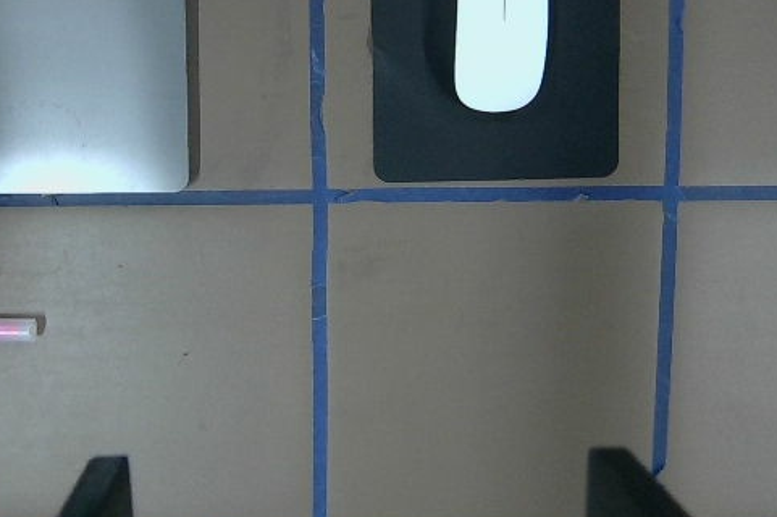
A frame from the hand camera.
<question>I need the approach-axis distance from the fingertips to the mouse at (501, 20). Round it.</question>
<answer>About 34 cm</answer>
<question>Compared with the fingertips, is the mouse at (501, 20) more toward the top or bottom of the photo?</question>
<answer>Top</answer>
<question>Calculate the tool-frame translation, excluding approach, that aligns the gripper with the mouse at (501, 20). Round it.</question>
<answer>Right 12 cm / up 14 cm</answer>
